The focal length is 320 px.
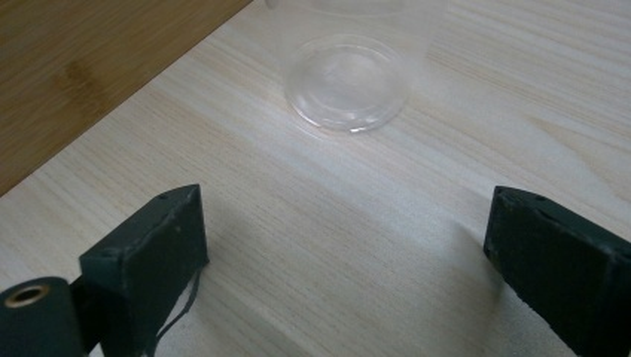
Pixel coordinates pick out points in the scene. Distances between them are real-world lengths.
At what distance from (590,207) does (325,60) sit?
106 mm

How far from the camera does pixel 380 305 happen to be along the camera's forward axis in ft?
0.297

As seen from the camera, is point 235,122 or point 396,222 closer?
point 396,222

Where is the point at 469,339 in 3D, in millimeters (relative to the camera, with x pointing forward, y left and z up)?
(87, -42, -44)

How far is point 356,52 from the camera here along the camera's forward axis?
4.96 inches

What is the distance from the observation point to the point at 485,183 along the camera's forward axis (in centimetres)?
11.0

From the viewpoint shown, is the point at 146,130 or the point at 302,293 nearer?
the point at 302,293

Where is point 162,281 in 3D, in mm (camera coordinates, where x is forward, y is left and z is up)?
(66, 31, -21)

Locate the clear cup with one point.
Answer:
(347, 82)

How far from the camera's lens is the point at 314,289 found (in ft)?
0.306

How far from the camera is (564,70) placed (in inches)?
5.23

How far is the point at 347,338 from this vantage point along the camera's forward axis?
87mm

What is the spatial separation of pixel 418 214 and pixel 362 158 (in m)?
0.028

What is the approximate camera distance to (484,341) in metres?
0.087

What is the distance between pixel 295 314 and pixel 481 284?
55 millimetres

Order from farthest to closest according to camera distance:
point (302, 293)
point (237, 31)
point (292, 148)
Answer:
point (237, 31), point (292, 148), point (302, 293)

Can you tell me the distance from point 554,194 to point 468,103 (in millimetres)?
45

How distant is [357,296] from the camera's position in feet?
0.302
